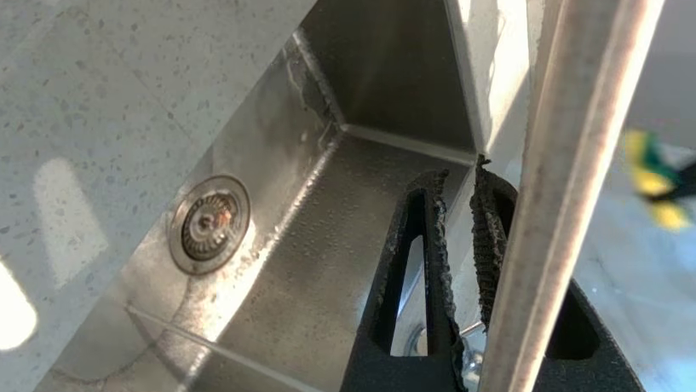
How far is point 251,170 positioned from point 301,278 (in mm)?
150

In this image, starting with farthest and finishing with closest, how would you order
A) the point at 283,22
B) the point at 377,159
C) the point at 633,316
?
the point at 377,159 > the point at 633,316 > the point at 283,22

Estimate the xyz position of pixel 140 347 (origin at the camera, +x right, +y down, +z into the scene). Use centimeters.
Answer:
(-21.5, 15.7, 59.2)

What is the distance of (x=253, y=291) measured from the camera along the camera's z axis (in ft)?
2.342

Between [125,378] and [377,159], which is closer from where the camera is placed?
[125,378]

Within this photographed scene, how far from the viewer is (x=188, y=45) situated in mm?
266

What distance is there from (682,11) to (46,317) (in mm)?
685

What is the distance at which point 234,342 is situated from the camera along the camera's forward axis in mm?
689

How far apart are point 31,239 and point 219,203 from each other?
41.5cm

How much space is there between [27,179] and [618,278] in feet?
2.204

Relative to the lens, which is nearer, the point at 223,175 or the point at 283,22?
the point at 283,22

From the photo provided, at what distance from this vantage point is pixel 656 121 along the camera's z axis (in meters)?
0.744

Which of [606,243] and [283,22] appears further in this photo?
[606,243]

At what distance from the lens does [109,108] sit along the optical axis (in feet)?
0.793

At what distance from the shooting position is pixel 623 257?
0.697 metres

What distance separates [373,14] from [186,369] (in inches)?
17.86

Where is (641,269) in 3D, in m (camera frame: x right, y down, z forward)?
(0.381, 0.096, 0.680)

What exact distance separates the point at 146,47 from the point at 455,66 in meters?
0.410

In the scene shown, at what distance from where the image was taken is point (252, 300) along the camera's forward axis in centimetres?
70.8

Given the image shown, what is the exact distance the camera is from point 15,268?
227mm

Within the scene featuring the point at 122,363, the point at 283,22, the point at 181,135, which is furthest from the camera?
the point at 122,363

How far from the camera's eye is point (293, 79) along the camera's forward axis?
0.684m

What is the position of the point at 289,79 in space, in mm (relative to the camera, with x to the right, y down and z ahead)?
(-70, -140, 679)
